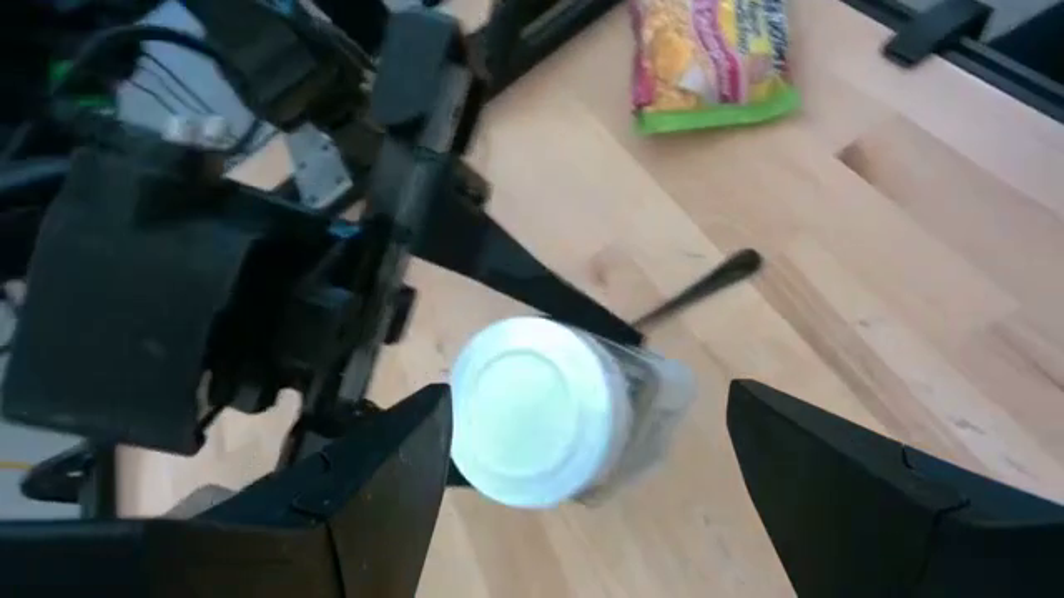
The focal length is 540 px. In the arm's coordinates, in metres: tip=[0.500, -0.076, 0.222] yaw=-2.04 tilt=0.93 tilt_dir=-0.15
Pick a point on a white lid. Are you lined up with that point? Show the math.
White lid: pixel (532, 407)
Going straight down, the gripper lands at: (598, 410)
Error right in the picture: about -0.016 m
Error up in the picture: about 0.003 m
Picture right, in the arm's axes = (cos(yaw), sin(yaw)) = (cos(-2.04), sin(-2.04)) = (-0.452, -0.892)
Picture up, in the arm's axes = (-sin(yaw), cos(yaw)) = (0.892, -0.452)
Move = error right * picture right + error up * picture up = -0.016 * (-0.452, -0.892) + 0.003 * (0.892, -0.452) = (0.010, 0.013) m
Target = tip + move = (0.500, -0.076) + (0.010, 0.013) = (0.510, -0.063) m
Distance to move = sqrt(0.010^2 + 0.013^2) = 0.016 m
Lined up (within 0.02 m)? 0.016 < 0.02, so yes
